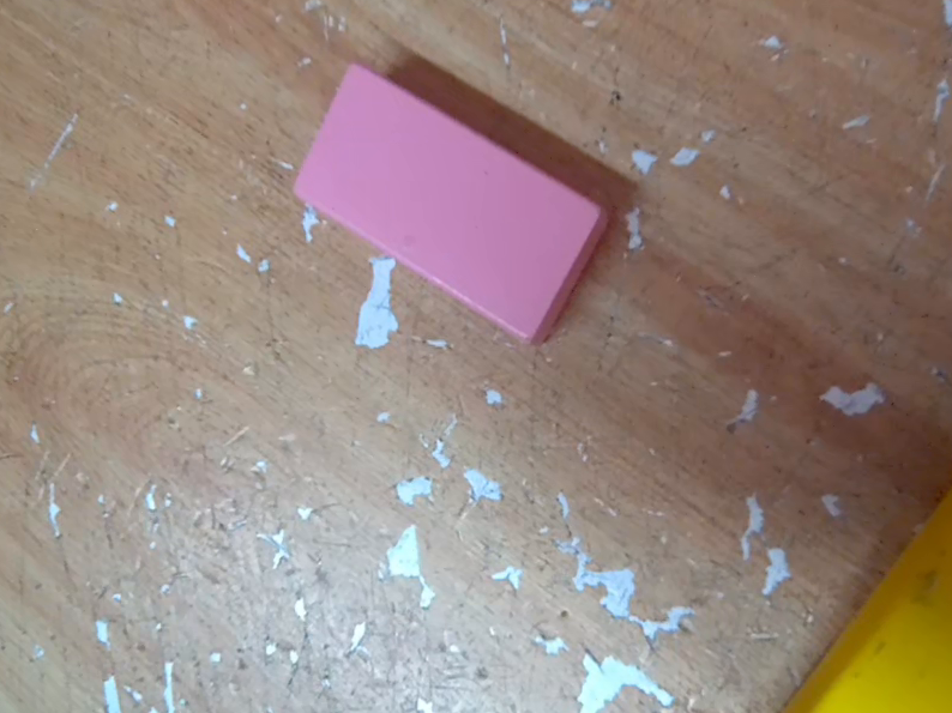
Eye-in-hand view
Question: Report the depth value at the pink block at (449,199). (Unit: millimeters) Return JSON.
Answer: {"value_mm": 162}

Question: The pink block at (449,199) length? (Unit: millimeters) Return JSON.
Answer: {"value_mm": 62}

